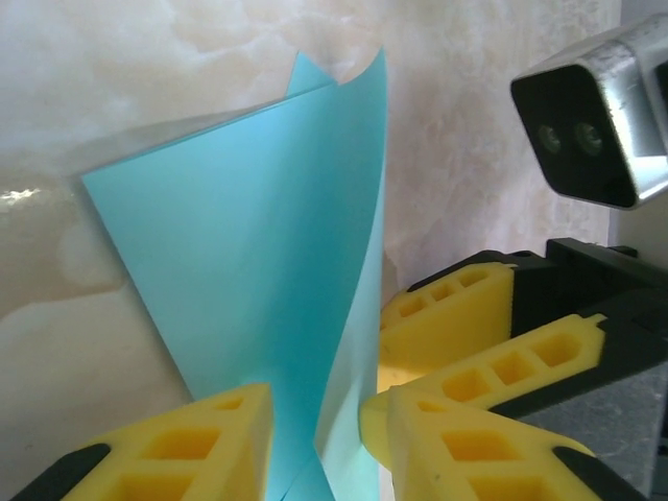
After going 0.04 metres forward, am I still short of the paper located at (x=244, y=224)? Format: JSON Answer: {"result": false}
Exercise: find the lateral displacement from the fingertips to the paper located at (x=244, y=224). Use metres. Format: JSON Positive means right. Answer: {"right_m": -0.022}
